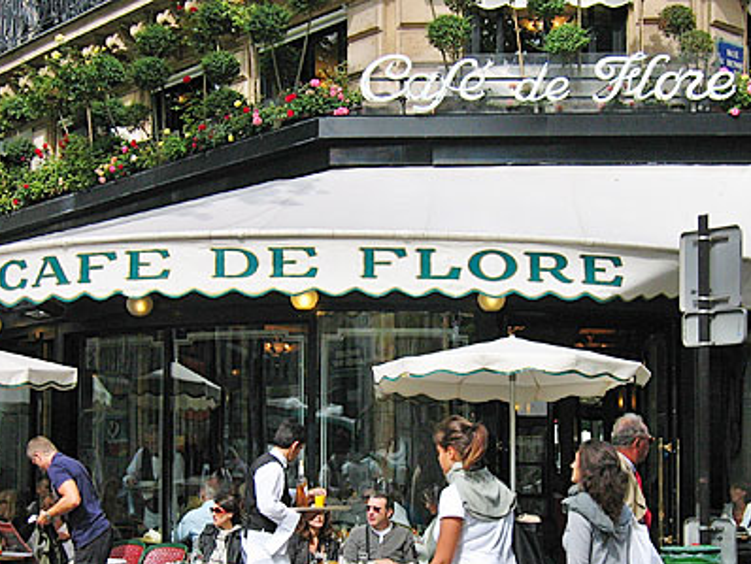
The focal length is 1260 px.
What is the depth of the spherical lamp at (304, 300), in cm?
1221.1
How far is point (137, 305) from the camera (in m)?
12.95
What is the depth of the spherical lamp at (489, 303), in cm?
1181.2
